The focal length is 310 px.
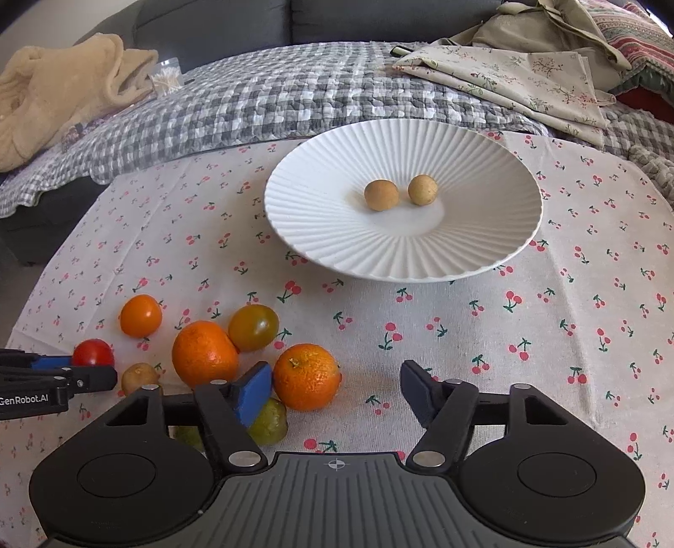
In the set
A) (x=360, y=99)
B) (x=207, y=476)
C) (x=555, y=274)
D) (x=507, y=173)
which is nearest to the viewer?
(x=207, y=476)

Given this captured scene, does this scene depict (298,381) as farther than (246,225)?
No

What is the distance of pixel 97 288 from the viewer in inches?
10.25

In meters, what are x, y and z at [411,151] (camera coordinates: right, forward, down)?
(0.071, 0.276, -0.135)

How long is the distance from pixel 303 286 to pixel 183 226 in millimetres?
166

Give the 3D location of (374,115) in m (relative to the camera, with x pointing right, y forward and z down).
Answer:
(0.043, 0.330, -0.209)

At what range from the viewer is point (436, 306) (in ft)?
0.650

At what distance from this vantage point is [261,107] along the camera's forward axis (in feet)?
1.185

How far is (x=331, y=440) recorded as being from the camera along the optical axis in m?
0.155

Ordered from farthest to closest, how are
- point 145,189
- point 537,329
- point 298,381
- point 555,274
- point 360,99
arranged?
1. point 145,189
2. point 360,99
3. point 555,274
4. point 537,329
5. point 298,381

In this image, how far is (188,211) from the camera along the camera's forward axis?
0.307 meters

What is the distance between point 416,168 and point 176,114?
38.3 cm

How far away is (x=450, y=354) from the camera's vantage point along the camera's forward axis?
17.6 centimetres

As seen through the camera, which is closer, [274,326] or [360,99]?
[274,326]

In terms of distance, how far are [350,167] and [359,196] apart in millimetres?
34

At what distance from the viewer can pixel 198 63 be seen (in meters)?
0.699

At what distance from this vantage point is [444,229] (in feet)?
0.746

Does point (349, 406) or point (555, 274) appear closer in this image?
point (349, 406)

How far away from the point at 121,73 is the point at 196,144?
2.298 ft

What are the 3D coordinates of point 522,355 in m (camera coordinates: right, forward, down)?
(0.113, 0.166, 0.039)

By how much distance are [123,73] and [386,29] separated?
0.781m

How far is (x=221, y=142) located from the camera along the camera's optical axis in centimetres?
37.3

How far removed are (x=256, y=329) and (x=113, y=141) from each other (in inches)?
20.58
